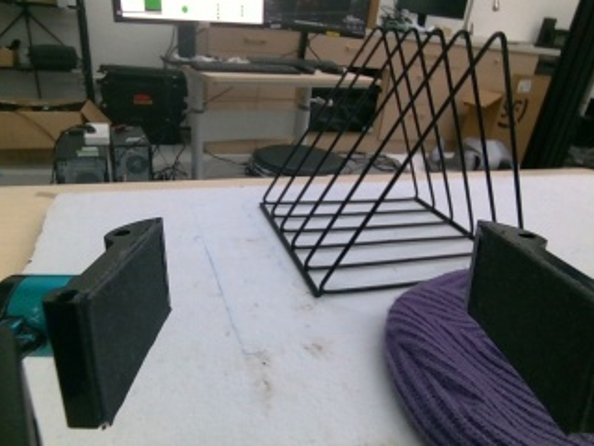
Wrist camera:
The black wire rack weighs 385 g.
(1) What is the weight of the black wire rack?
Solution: The black wire rack weighs 385 g.
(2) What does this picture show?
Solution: A robot gripper's two black fingers are over a white work surface that holds a black wire rack and a purple ribbed, knit-looking item.
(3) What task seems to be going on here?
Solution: The gripper seems to be getting ready to handle items on the table, perhaps the purple knit-looking one.
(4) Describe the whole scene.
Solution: Two black gripper fingers frame a white-covered table with a black triangular wire rack and a soft purple ribbed item on it. Part of a teal object shows at the left edge. Behind the table is a cluttered room with a desk, monitors, wooden cabinets, cardboard boxes and black equipment.
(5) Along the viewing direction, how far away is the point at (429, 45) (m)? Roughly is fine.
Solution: About 2.87 meters from the camera.
